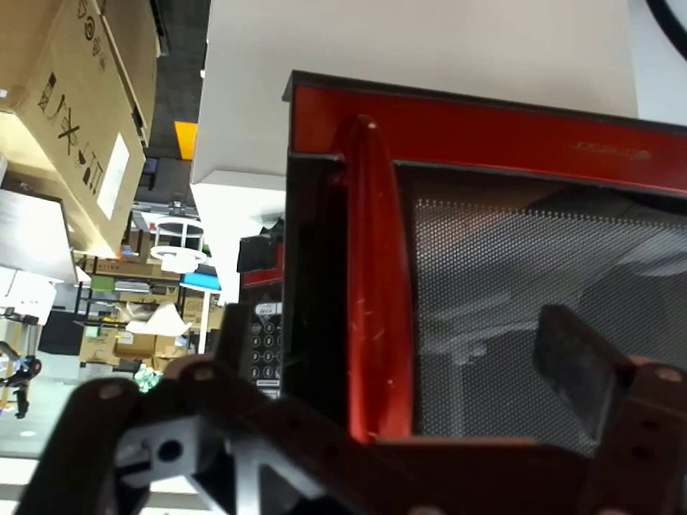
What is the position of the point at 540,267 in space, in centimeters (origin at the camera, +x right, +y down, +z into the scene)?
(10.4, 0.6, 28.9)

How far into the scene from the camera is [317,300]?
0.238 m

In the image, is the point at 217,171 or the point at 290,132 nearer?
the point at 290,132

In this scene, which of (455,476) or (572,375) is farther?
(572,375)

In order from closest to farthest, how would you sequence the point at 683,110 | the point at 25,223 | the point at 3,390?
the point at 683,110
the point at 25,223
the point at 3,390

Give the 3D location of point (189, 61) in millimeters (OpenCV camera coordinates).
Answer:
(-574, -732, 1925)

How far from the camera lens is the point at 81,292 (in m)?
3.303

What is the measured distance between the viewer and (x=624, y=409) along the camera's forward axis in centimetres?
10.1

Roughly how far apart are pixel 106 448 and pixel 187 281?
3108mm

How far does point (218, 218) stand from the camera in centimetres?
56.3

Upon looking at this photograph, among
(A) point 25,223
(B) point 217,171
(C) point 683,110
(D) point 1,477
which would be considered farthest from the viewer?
(D) point 1,477

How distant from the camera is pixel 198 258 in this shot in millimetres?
2761

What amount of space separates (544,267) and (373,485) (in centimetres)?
24.0

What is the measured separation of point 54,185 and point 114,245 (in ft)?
1.294

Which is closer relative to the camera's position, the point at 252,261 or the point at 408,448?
the point at 408,448

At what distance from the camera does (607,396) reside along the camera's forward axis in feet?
0.434

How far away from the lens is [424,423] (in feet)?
0.823

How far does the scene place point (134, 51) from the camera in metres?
1.312

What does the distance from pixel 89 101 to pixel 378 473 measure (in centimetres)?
120.9

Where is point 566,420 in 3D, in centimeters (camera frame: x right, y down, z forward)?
(11.0, 8.1, 27.0)

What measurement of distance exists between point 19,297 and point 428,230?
1.293 meters

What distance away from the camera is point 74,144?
1.061 metres

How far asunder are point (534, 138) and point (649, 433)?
0.219 metres
